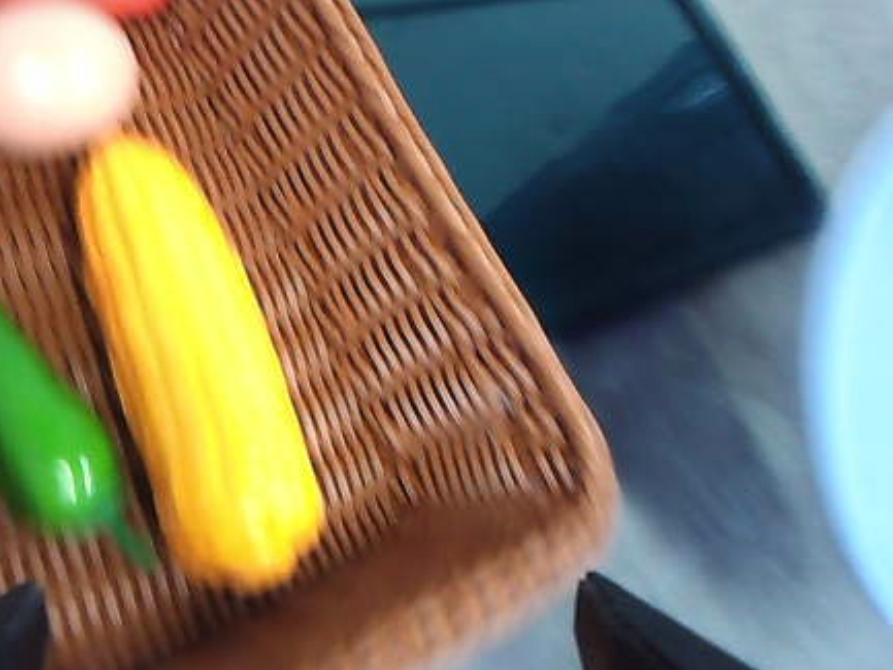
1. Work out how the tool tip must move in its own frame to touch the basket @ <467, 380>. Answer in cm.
4.6 right, then 3.1 down, then 16.7 forward
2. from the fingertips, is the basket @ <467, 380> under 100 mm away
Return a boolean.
False
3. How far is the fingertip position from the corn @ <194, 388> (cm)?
13.0
